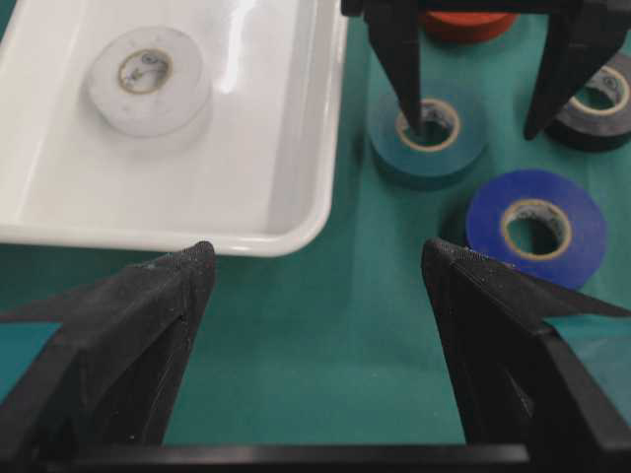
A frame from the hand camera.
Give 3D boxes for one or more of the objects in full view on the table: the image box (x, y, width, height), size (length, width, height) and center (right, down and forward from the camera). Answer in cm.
1. blue tape roll: [369, 81, 118, 105]; [7.0, 6.9, 1.7]; [6.8, -6.1, 38.1] cm

